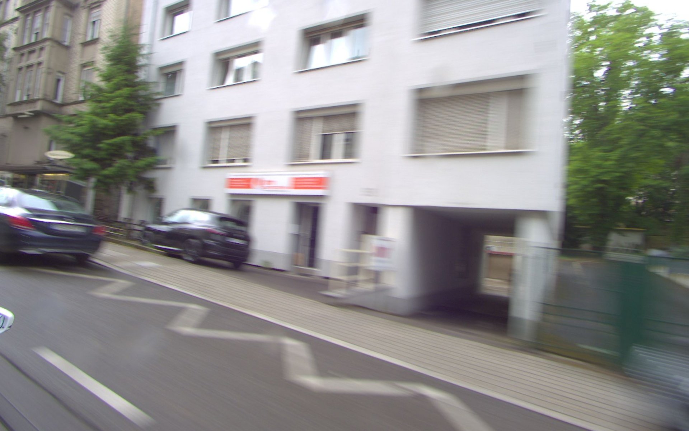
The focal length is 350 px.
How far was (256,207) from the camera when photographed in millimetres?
13124

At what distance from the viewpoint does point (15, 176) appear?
805 inches

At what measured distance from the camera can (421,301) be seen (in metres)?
11.3

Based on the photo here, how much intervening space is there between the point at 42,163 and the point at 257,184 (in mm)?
16001

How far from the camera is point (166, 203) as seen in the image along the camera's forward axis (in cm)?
1574

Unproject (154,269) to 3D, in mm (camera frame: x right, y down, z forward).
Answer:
(-4567, 1005, 8444)

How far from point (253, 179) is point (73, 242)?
6.72 m

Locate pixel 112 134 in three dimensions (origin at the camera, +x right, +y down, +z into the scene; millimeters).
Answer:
(-10009, -3715, 15146)

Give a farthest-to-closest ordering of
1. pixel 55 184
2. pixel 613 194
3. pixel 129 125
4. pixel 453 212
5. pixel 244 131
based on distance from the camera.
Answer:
1. pixel 613 194
2. pixel 55 184
3. pixel 129 125
4. pixel 244 131
5. pixel 453 212

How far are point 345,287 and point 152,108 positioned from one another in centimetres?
1297

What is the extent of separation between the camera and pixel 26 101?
20792mm

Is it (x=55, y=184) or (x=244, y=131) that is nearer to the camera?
(x=244, y=131)

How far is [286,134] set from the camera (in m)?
12.7

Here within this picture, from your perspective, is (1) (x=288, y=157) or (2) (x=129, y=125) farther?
(2) (x=129, y=125)

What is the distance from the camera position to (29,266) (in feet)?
22.8

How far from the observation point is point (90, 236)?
7.37 meters

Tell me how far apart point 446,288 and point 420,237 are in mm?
3813

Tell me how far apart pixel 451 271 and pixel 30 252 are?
1268 cm

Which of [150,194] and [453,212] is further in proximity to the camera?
[150,194]

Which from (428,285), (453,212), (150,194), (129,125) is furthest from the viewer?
(150,194)

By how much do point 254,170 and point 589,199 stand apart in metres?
28.7

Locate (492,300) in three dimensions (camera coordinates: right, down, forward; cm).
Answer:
(676, 335, 1630)

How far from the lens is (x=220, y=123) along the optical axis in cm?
1467
